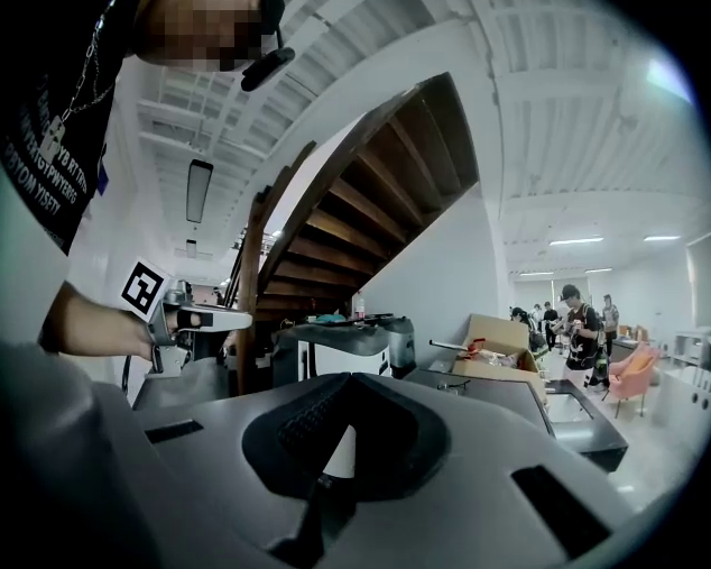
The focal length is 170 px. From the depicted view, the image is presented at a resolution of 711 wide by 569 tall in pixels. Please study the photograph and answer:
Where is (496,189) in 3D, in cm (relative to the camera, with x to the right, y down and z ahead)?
(146.1, -99.7, 132.5)

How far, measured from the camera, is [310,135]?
3.094ft

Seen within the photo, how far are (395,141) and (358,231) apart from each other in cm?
81.6

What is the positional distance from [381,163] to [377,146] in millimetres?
151

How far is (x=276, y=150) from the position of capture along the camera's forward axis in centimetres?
104.3

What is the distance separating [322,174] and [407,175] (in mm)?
707

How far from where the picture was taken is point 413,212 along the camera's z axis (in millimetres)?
1532

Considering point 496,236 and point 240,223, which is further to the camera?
point 240,223

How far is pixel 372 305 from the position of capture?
2139mm

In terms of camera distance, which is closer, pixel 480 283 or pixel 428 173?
pixel 428 173

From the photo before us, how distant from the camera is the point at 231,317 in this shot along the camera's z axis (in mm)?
219

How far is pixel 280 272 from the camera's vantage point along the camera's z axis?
1.420m

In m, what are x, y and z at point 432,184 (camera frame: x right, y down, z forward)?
(0.708, -0.925, 1.358)

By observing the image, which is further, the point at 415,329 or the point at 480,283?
the point at 415,329

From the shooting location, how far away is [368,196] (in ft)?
4.302

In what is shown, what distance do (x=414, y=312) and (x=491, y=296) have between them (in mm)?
830

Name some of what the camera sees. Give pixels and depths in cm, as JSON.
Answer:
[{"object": "wooden staircase", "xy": [367, 187], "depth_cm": 120.8}, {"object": "cardboard box", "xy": [496, 337], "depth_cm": 122.7}]

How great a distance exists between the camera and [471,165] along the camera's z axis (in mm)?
1269
